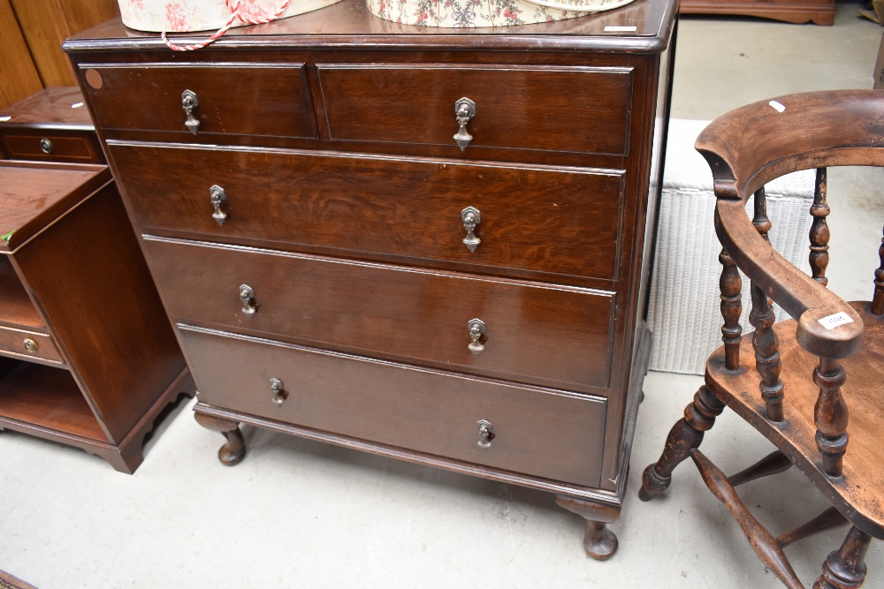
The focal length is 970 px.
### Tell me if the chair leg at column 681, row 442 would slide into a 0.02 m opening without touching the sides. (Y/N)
N.

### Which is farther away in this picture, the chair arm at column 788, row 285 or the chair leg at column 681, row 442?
chair leg

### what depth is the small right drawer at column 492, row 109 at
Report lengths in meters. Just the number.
1.45

